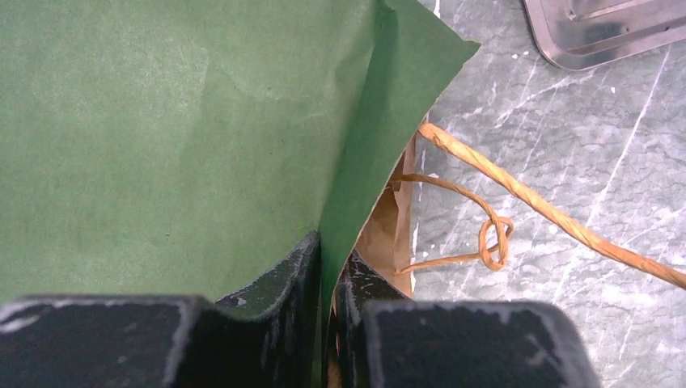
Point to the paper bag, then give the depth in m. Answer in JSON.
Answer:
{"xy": [162, 121], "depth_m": 0.230}

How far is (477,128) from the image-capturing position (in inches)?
10.94

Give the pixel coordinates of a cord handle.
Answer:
(526, 194)

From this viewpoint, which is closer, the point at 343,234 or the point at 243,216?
the point at 343,234

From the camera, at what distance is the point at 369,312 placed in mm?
34

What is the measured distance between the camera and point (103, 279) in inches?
8.96

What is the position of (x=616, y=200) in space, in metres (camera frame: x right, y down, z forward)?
(0.234, 0.003, 0.293)

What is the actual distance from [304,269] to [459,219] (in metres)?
0.20

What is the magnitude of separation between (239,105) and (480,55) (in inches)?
7.56

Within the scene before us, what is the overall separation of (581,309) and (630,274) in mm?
55

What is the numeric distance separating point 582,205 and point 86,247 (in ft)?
1.23

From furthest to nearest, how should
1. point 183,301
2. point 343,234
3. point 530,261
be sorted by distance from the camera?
point 530,261 → point 343,234 → point 183,301

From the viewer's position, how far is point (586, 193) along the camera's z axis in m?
0.29

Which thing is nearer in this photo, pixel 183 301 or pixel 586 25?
pixel 183 301

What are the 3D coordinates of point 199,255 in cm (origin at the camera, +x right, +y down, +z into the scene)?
(-9.6, 4.0, 23.4)

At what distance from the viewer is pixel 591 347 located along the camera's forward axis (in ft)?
0.95

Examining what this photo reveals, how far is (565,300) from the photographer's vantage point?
0.941ft

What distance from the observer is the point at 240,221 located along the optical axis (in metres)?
0.24

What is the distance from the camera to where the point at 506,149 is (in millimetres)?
281
